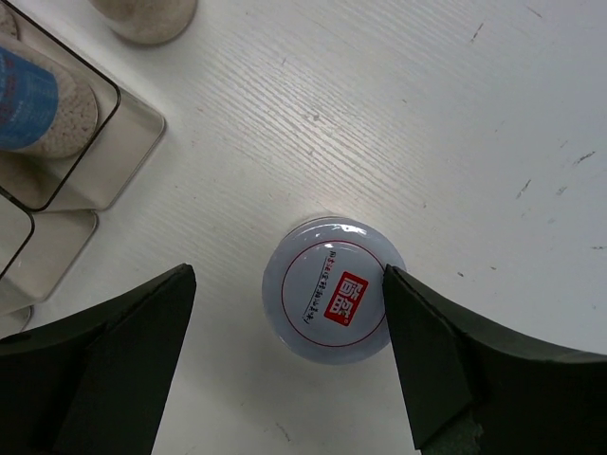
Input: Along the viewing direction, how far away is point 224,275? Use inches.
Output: approx. 9.8 inches
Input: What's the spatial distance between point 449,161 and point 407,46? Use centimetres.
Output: approx. 7.8 centimetres
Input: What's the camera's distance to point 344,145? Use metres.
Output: approx. 0.241 metres
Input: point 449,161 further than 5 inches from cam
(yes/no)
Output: yes
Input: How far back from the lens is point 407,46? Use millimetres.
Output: approx. 235 millimetres
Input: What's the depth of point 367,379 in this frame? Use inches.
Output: approx. 9.9 inches
